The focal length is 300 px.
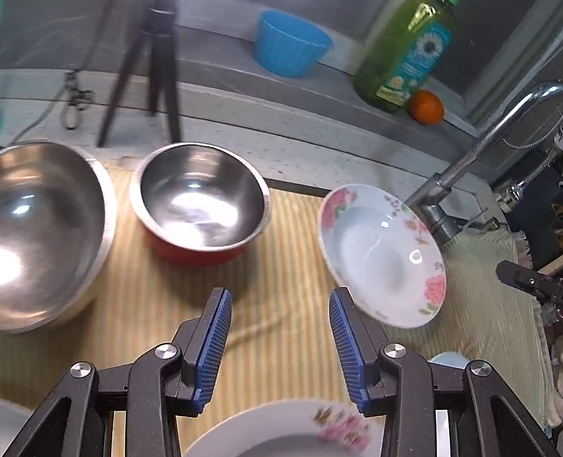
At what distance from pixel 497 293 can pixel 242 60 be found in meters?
0.547

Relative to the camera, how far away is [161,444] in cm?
4.4

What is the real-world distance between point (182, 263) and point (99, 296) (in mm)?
74

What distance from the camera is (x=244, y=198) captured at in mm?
261

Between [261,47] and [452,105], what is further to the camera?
[452,105]

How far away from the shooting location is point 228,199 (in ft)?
0.873

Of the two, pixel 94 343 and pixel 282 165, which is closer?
pixel 94 343

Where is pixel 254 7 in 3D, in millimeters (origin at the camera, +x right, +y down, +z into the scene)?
(-42, -342, 364)

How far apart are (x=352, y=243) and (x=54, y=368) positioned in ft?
1.025

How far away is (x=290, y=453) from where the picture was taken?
17.5 cm

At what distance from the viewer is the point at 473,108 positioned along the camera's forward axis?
0.602m

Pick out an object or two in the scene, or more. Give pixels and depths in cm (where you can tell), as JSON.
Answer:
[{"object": "large steel bowl", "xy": [22, 230]}, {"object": "red steel-lined bowl", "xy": [200, 202], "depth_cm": 26.0}, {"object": "striped cloth", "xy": [286, 264], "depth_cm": 28.0}, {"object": "soap bottle", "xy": [410, 49], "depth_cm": 33.7}, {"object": "floral plate", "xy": [382, 255], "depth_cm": 33.4}]

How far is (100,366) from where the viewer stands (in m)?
0.170

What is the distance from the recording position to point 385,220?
0.354m

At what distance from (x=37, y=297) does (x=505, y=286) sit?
0.632m

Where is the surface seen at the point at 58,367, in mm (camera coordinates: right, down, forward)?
(-164, 104, 154)

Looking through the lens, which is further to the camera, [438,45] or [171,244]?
[438,45]

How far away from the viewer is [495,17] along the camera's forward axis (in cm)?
37.8
